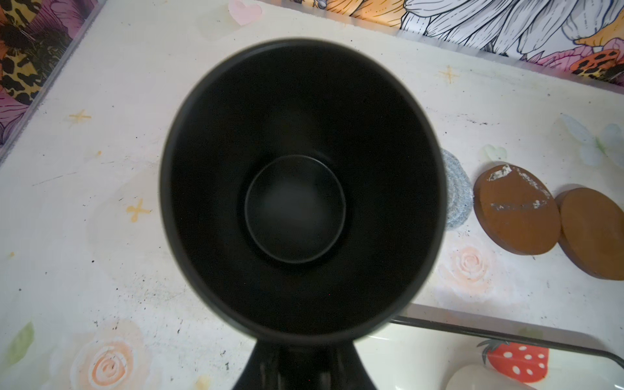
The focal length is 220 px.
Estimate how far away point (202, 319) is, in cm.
21.3
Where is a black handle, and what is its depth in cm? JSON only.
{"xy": [280, 367], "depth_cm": 6.1}
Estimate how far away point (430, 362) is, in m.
0.22
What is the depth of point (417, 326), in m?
0.21
